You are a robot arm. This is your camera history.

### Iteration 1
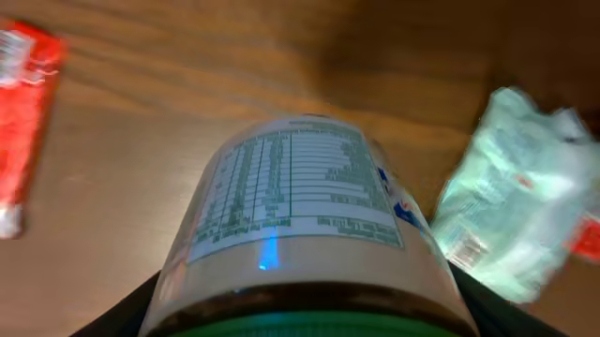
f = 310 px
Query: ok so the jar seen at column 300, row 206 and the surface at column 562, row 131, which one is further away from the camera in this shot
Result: The surface at column 562, row 131
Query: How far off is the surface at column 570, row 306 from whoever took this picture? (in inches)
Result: 9.0 in

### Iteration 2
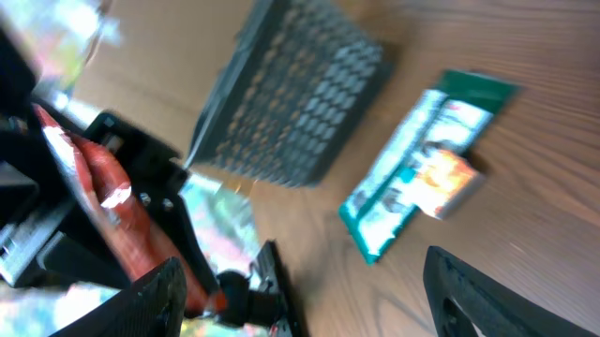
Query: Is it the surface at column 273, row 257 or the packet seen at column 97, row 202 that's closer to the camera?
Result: The packet seen at column 97, row 202
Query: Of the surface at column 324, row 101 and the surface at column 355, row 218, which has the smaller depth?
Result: The surface at column 355, row 218
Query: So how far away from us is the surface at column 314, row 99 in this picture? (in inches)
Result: 22.6 in
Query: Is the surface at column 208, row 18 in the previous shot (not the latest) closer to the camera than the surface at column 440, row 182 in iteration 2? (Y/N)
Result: Y
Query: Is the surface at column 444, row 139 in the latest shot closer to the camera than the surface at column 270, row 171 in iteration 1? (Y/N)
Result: N

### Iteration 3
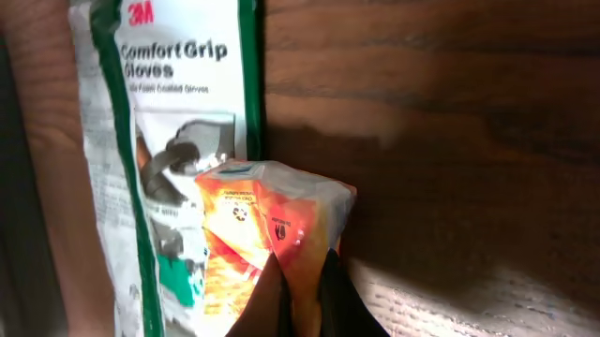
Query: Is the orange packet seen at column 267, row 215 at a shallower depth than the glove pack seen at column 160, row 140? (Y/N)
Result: Y
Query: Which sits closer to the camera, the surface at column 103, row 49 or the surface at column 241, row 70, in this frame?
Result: The surface at column 241, row 70
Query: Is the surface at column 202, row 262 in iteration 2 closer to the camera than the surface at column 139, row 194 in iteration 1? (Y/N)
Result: Y
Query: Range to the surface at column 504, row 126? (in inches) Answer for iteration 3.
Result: 2.8 in
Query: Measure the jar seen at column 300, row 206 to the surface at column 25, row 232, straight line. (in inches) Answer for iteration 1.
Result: 10.6 in
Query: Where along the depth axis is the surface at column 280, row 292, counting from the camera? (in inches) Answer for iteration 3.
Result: 2.7 in
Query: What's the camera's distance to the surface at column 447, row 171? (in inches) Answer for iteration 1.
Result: 8.1 in
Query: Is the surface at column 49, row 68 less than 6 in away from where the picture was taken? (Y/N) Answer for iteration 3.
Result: N
